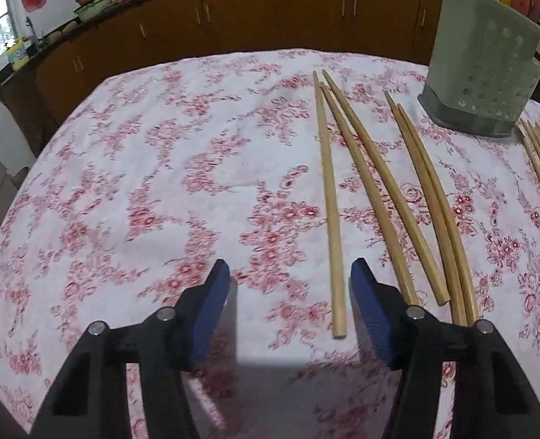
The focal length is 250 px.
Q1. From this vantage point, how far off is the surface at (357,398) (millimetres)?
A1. 95 millimetres or so.

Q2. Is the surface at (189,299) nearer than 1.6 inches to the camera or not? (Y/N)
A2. N

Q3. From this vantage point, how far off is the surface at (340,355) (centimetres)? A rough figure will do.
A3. I'd estimate 11 centimetres.

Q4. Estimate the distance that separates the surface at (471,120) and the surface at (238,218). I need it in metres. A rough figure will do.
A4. Around 0.24 metres, point to point.

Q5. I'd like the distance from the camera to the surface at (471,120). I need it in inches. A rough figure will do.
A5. That's 7 inches.

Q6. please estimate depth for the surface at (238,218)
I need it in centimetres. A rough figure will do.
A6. 16 centimetres.

